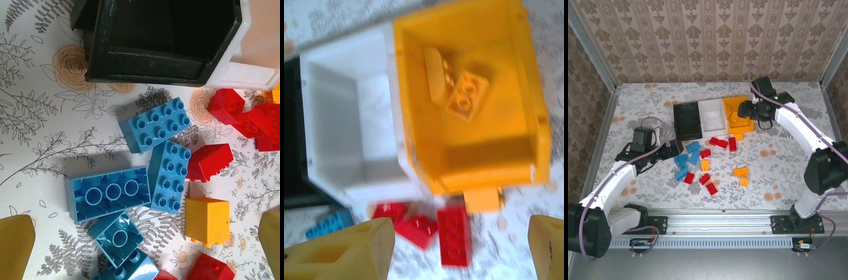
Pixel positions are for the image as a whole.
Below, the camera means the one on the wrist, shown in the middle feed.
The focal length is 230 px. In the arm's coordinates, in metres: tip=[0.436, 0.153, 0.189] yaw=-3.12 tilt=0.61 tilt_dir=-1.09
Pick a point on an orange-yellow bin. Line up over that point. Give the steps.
Orange-yellow bin: pixel (535, 126)
Where the gripper would land: (501, 188)
Error right in the picture ≈ 0.035 m
Error up in the picture ≈ 0.055 m
Picture right, in the arm's axes = (cos(yaw), sin(yaw)) = (cos(-3.12), sin(-3.12)) = (-1.000, -0.022)
Picture up, in the arm's axes = (-sin(yaw), cos(yaw)) = (0.022, -1.000)
Move = error right × picture right + error up × picture up = 0.035 × (-1.000, -0.022) + 0.055 × (0.022, -1.000) = (-0.034, -0.056) m
Goal = tip + move = (0.436, 0.153) + (-0.034, -0.056) = (0.402, 0.097) m
Length of the move = √((-0.034)² + (-0.056)²) = 0.066 m
Lined up already (within 0.02 m)? 0.066 ≥ 0.02, so no
